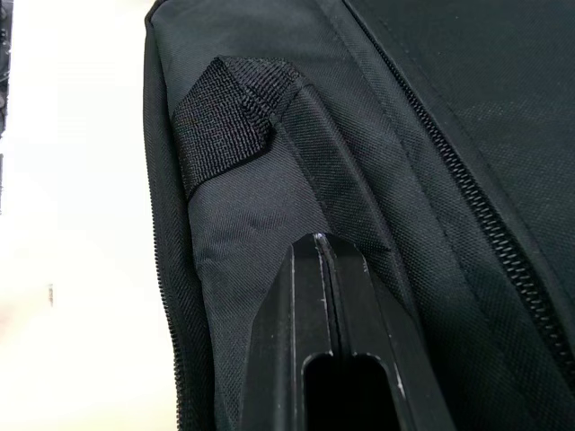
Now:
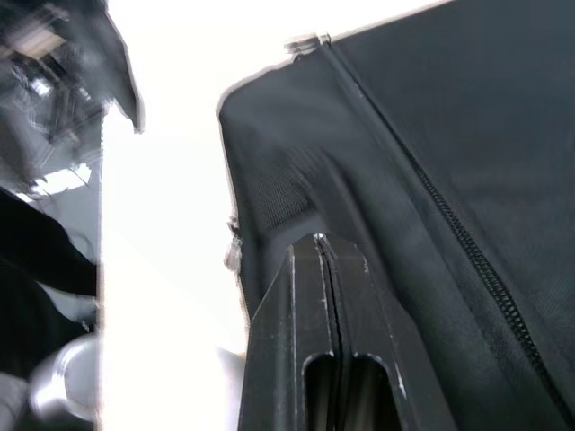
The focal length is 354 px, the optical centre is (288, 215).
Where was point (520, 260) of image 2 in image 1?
[542, 193]
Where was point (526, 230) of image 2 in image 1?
[546, 154]
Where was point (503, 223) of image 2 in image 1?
[514, 145]
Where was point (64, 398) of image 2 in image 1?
out of view
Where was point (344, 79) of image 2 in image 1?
out of view
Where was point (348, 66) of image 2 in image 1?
out of view
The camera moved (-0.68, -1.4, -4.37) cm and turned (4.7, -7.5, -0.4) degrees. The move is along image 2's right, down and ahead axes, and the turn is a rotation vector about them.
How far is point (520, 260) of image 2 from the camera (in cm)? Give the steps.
In image 1: (542, 193)
Lens distortion: small
With the camera's turn undone = (542, 193) rotated by (-4.7, 7.5, 0.4) degrees = (619, 223)
Disparity in x = 619 - 520 = 99 px
Pixels from centre = 619 - 288 = 331 px
Depth = (focal length * move right - pixels from centre * move ahead) / disparity = (354 * (-0.68) - 331 * (-4.37)) / 99 = (-240.72 - (-1446.47)) / 99 = 1205.75 / 99 = 12.2 cm
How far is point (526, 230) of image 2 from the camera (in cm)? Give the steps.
In image 1: (546, 154)
Lens distortion: small
With the camera's turn undone = (546, 154) rotated by (-4.7, 7.5, 0.4) degrees = (622, 180)
Disparity in x = 622 - 526 = 96 px
Pixels from centre = 622 - 288 = 334 px
Depth = (focal length * move right - pixels from centre * move ahead) / disparity = (354 * (-0.68) - 334 * (-4.37)) / 96 = (-240.72 - (-1459.58)) / 96 = 1218.86 / 96 = 12.7 cm
